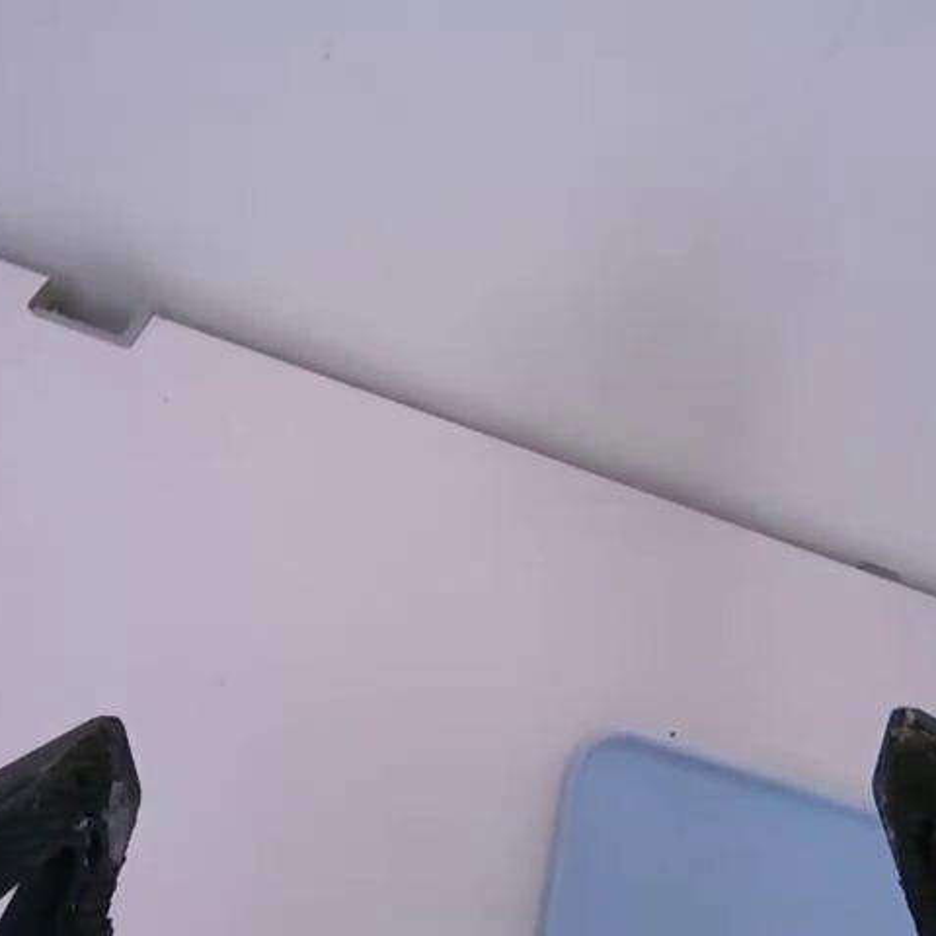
Operator: Which ways, and how much each, should the gripper shift so its fingertips land on the blue tray at <716, 841> (metres)?
Robot: 0.114 m right; 0.285 m down; 0.214 m forward
